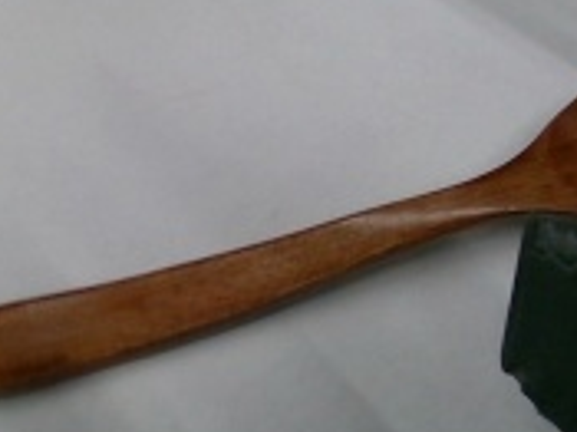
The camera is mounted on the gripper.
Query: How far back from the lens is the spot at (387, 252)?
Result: 13.9 cm
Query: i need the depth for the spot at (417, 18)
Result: 18.7 cm
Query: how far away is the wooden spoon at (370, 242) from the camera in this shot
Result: 13.8 cm
